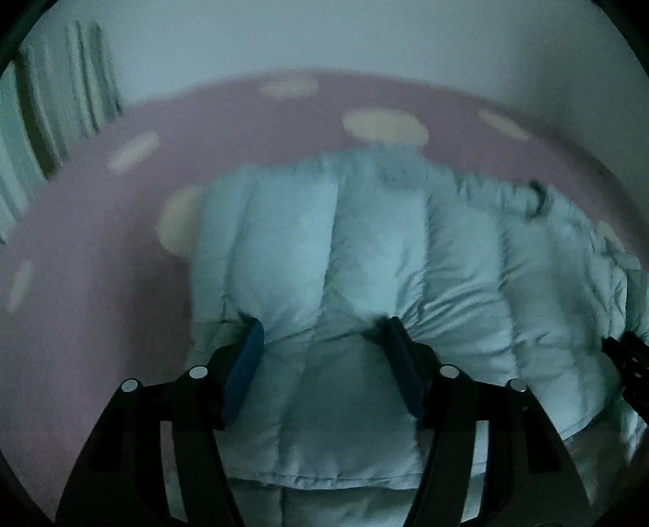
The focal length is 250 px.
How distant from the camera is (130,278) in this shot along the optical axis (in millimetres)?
161

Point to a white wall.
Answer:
(324, 36)

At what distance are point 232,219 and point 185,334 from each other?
3.19 inches

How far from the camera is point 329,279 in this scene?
14.6 cm

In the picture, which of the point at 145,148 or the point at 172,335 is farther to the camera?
the point at 145,148

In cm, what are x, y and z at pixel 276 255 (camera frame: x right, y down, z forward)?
(-2.9, -0.7, 14.4)

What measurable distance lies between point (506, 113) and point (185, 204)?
0.707m

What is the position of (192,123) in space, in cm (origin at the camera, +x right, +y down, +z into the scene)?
(-21.2, -23.1, 30.9)

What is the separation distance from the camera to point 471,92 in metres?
0.406

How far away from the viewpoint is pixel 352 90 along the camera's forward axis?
1.211ft

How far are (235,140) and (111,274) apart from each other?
21.2cm

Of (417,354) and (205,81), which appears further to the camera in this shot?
(205,81)

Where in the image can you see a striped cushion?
(53, 121)

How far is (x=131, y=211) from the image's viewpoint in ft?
0.645

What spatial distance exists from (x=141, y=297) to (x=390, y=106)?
417 mm

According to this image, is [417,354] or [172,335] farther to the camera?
[172,335]

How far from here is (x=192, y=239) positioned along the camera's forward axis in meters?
0.187

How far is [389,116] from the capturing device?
31.3cm

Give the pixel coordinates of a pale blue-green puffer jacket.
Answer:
(377, 259)

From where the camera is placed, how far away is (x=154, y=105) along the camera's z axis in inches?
16.38
